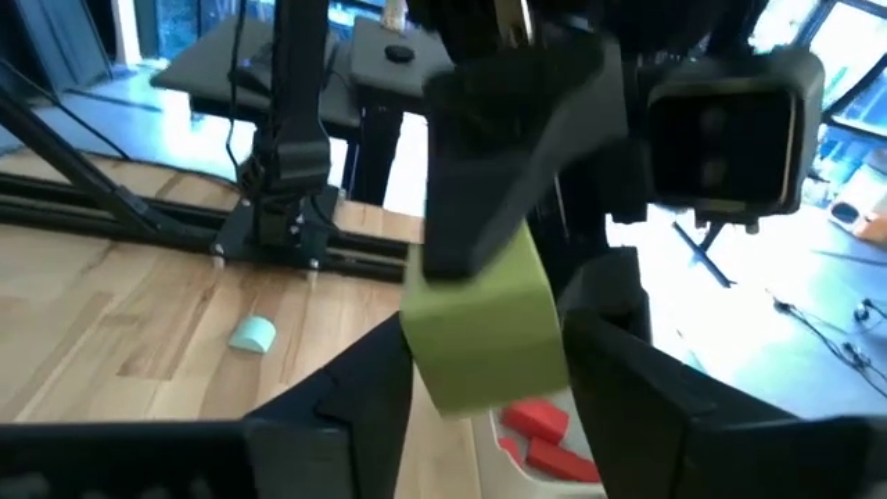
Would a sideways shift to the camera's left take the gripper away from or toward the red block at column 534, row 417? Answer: Away from
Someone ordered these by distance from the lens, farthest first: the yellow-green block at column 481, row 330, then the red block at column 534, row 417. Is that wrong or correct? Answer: Wrong
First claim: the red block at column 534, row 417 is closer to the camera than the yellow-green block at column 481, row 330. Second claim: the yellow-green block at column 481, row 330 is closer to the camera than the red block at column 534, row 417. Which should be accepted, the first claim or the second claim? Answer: The second claim
